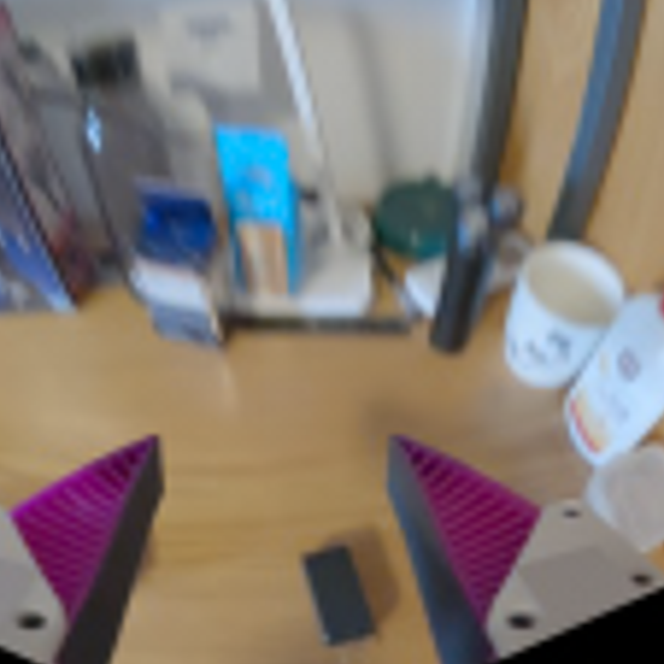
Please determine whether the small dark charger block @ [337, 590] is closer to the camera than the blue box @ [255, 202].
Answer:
yes
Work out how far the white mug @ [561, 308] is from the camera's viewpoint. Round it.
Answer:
37 cm
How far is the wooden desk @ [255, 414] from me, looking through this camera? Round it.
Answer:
41 cm
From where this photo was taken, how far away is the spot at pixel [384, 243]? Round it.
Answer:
53 cm
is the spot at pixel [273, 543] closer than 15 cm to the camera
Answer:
no
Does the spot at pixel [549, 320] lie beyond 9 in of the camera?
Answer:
yes
